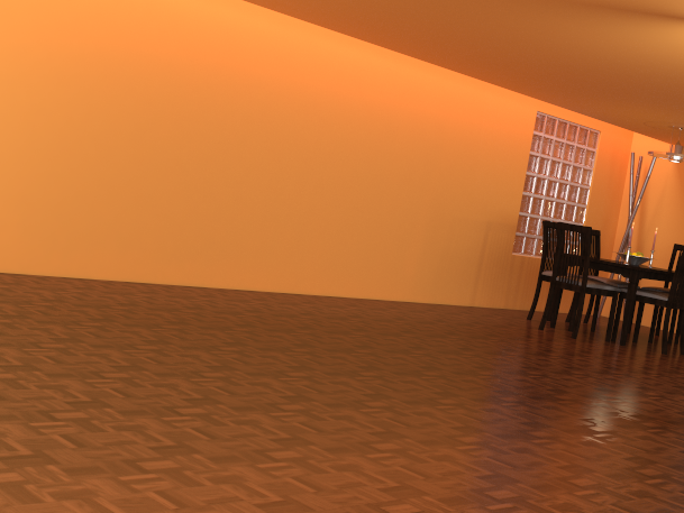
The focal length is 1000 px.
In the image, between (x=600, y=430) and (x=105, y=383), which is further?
(x=600, y=430)

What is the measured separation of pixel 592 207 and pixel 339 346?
17.1 ft

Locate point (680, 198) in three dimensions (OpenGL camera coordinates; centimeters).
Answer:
(312, 55, -938)

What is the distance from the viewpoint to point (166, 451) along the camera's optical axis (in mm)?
2545

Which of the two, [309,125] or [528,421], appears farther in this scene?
[309,125]

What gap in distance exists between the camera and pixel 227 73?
6.09 m

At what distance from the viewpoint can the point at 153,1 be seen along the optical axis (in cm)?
562

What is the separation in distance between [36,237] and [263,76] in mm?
1831

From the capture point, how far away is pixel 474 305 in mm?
8341

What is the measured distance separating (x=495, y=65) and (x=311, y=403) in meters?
3.62

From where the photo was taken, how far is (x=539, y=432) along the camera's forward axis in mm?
3665

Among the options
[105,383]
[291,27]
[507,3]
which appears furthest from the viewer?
[291,27]

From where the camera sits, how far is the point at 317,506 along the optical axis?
92.1 inches

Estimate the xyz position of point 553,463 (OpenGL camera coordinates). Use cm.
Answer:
(66, -65, -323)

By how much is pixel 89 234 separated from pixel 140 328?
4.80ft

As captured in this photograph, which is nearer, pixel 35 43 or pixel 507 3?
pixel 507 3

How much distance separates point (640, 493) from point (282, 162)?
395 cm

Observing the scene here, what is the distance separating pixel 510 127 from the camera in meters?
8.29

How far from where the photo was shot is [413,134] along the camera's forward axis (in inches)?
293

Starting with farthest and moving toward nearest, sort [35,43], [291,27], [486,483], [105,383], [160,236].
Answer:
[291,27], [160,236], [35,43], [105,383], [486,483]

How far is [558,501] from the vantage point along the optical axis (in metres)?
2.79

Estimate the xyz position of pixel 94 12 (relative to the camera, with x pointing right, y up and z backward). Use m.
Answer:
(-1.36, 1.34, -5.36)

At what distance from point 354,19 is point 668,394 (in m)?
2.62
